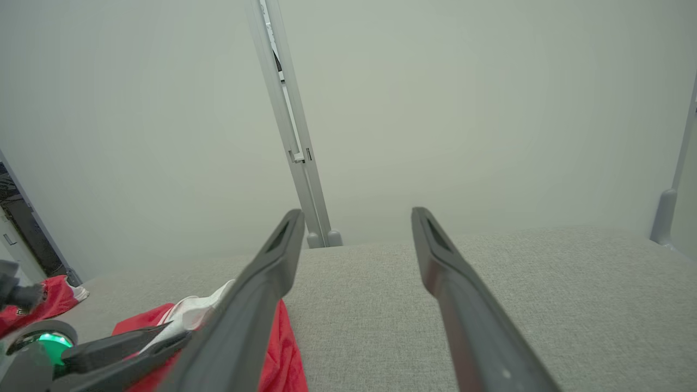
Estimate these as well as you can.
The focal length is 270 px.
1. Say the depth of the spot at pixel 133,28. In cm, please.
68.5 centimetres
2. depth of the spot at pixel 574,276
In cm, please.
31.5 centimetres
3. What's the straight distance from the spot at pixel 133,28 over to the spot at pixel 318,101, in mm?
534 millimetres
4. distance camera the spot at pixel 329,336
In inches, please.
11.6 inches
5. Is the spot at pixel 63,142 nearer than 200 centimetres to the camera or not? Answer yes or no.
yes
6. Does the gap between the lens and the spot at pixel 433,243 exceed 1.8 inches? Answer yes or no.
yes
